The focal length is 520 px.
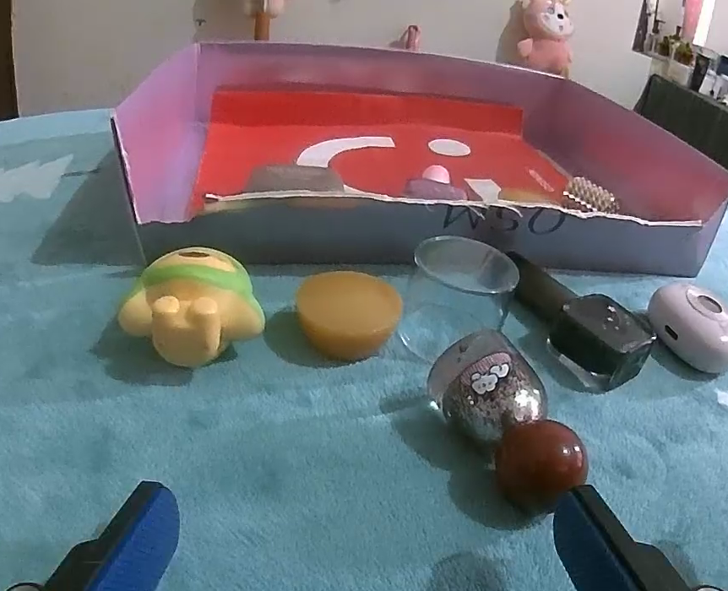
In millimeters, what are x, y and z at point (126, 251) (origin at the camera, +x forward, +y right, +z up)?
(225, -110, 22)

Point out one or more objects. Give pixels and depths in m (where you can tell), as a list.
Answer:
- glitter bottle (486, 394): 0.141 m
- shallow open box (410, 235)
- amber puck (349, 317): 0.176 m
- clear cup (465, 291)
- dark red ball (539, 466): 0.126 m
- pale pink case (699, 338): 0.191 m

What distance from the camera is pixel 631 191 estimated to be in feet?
1.110

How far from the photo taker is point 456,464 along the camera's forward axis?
14.8 cm

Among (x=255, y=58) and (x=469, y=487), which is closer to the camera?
(x=469, y=487)

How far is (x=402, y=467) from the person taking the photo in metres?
0.145

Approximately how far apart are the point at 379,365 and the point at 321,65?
0.938 ft

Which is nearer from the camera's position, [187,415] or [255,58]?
[187,415]

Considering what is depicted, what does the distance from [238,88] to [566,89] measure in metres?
0.274

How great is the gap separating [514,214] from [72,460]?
7.53 inches

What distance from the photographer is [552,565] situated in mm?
120

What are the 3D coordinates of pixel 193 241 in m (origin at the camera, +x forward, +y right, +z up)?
(0.204, -0.069, 0.023)

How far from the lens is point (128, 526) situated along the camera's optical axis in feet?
0.283

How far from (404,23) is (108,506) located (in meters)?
1.361

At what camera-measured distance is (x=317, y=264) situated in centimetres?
22.8

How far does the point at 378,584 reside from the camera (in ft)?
0.371

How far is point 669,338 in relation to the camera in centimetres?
20.4
